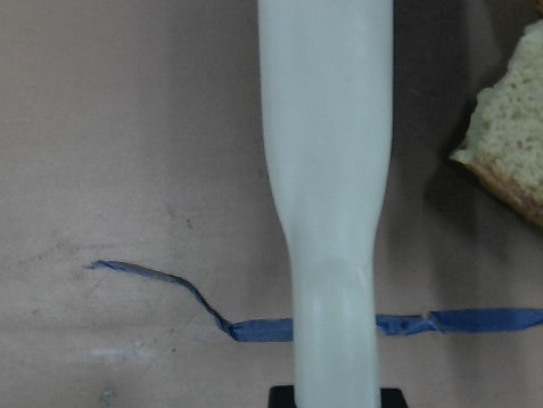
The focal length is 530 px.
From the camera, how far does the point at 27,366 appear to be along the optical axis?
0.813 feet

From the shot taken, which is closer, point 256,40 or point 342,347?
point 342,347

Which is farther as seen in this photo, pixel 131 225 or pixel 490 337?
pixel 131 225

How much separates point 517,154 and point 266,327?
0.122m

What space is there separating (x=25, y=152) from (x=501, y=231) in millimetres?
205

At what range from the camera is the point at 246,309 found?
0.749ft

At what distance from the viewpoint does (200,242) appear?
0.229 meters

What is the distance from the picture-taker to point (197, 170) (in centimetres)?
22.6

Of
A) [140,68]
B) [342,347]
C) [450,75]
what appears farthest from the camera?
[140,68]

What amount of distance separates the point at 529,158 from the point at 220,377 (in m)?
0.156

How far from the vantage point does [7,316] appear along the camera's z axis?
0.810ft

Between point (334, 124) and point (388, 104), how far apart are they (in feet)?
0.062

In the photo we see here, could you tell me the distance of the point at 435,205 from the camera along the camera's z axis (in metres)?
0.211

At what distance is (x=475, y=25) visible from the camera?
20.3 cm

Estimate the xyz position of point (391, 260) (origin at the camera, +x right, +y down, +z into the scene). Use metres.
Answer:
(0.050, 0.023, 0.216)

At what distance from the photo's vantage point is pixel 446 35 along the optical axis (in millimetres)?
205

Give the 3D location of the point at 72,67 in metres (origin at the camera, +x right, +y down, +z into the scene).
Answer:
(-0.084, -0.057, 0.231)

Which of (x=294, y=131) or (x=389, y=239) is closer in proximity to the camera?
(x=294, y=131)

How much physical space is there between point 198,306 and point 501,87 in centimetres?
15.0

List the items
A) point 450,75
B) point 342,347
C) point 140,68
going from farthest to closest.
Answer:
point 140,68, point 450,75, point 342,347

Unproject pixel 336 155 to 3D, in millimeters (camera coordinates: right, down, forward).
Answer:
(17, -12, 135)

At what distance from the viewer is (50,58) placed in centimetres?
23.3

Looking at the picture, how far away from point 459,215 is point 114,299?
153 mm
